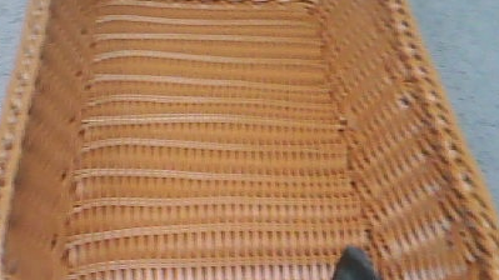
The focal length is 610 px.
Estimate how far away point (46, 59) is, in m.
0.362
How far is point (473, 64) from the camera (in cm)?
47.9
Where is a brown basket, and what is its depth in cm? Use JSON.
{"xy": [226, 110], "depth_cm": 40.5}
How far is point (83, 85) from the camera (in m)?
0.409
